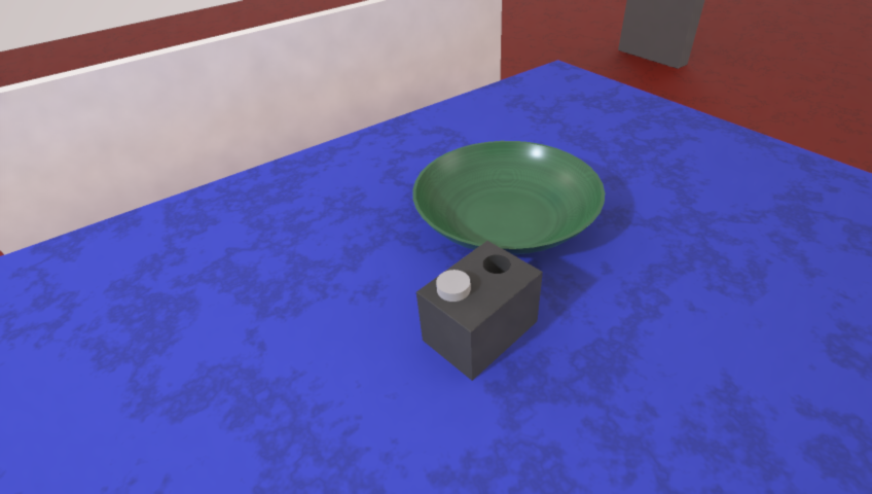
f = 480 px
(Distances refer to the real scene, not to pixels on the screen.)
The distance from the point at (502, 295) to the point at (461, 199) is 19 centimetres.
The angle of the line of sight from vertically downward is 49 degrees.
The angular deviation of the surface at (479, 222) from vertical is 90 degrees.
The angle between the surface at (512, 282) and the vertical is 90 degrees.
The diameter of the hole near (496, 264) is 2 centimetres.
